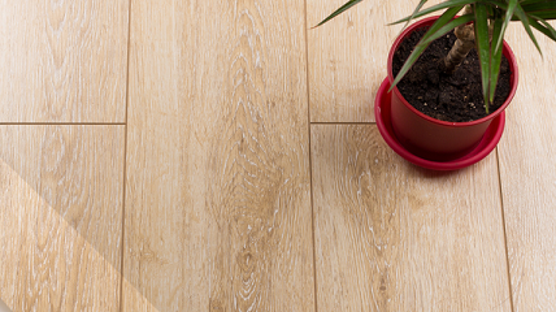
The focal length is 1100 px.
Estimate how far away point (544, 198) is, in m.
1.189
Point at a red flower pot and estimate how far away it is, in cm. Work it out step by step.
Pixel: (439, 130)
Opposite edges: (377, 99), (498, 141)
Apparent size = sqrt((498 - 377)^2 + (141 - 99)^2) = 128 px
Actual size: about 13.4 cm
Distance = focal length * actual size / apparent size = 1100 * 13.4 / 128 = 115.2 cm
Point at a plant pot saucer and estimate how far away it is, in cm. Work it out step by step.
Pixel: (424, 161)
Opposite edges: (374, 118), (490, 152)
Apparent size = sqrt((490 - 374)^2 + (152 - 118)^2) = 121 px
Actual size: about 13.0 cm
Distance = focal length * actual size / apparent size = 1100 * 13.0 / 121 = 118.2 cm
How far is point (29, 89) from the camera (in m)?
1.233
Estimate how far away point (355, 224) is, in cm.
118.0
